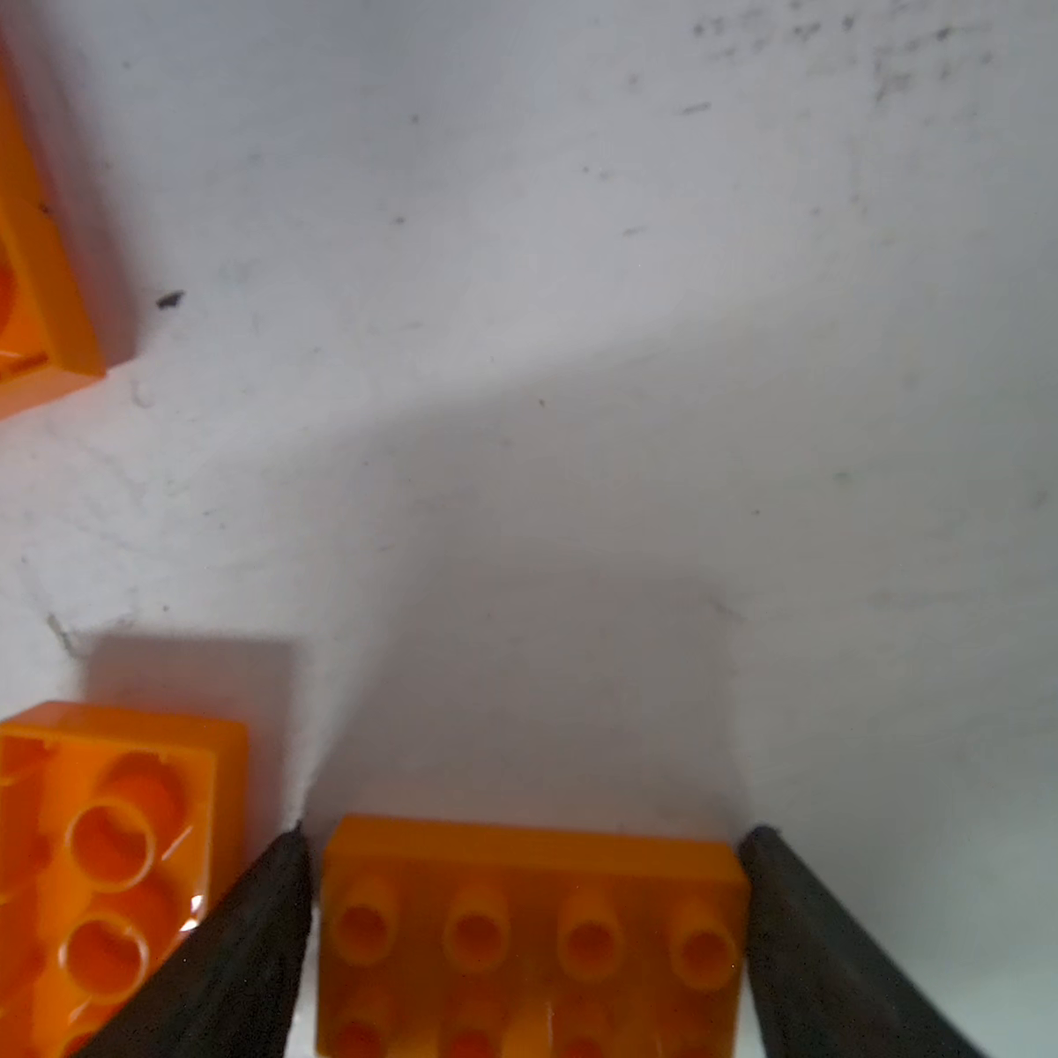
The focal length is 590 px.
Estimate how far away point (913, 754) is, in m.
0.097
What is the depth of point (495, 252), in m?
0.090
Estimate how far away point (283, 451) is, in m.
0.092
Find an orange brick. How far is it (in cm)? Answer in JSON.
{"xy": [508, 942], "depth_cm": 8.5}
